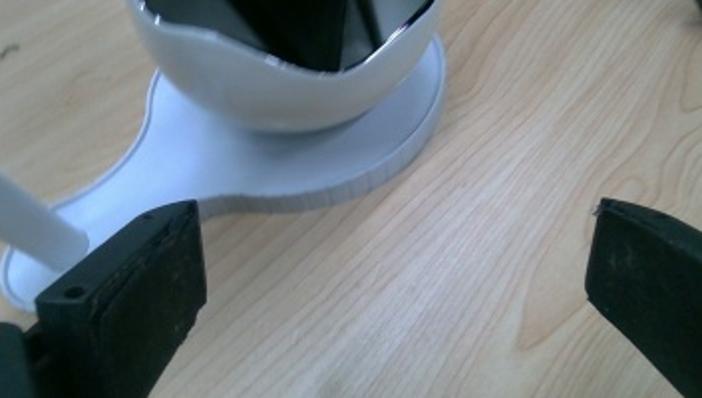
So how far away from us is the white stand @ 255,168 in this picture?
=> 211mm.
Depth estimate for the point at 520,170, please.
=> 209mm.
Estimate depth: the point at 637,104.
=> 223mm.
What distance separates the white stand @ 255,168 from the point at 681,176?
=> 199mm.
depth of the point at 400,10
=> 214mm.
